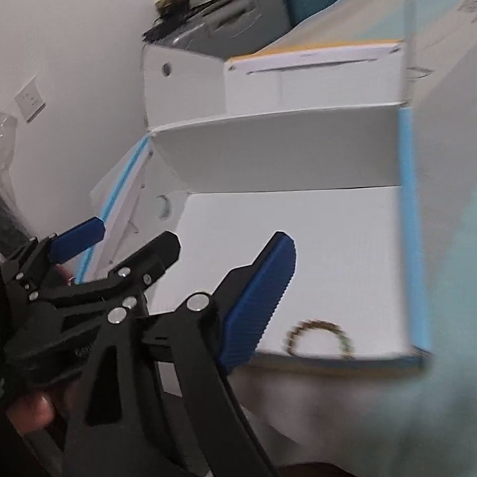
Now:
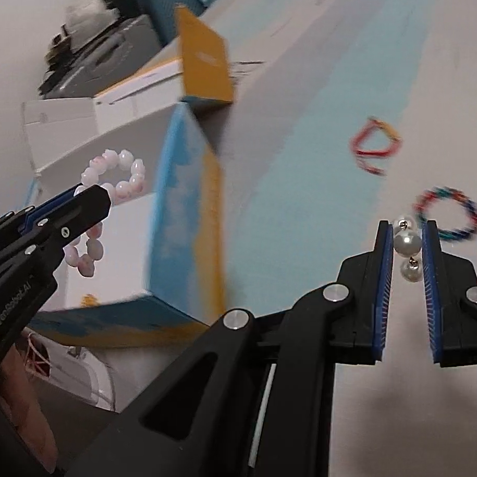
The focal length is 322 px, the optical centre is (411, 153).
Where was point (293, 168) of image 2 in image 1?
out of view
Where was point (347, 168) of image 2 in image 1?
out of view
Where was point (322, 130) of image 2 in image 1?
out of view
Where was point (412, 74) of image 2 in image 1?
out of view
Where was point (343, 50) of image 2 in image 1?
out of view
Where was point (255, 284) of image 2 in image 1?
[467, 322]
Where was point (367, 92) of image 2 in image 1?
out of view
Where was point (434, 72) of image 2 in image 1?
out of view
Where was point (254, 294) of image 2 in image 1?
[465, 333]
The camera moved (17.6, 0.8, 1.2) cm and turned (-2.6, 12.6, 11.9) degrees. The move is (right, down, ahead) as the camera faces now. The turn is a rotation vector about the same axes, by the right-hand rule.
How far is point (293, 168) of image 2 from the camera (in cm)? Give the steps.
Match in image 1: out of view, so can't triangulate
Depth ≈ 37.6 cm
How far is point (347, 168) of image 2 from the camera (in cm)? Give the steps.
Match in image 1: out of view, so can't triangulate
Depth ≈ 37.0 cm
